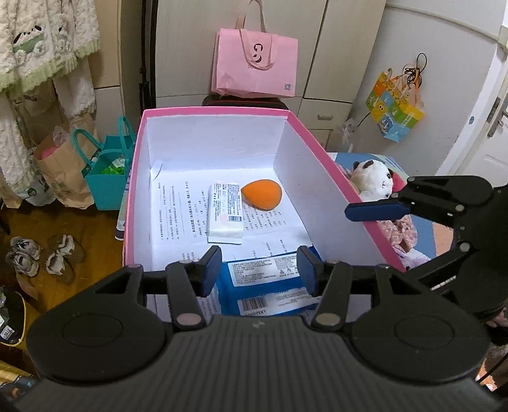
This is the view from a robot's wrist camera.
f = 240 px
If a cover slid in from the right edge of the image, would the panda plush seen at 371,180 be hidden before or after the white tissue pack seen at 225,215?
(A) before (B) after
(A)
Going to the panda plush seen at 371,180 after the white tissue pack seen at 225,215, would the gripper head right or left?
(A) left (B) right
(B)
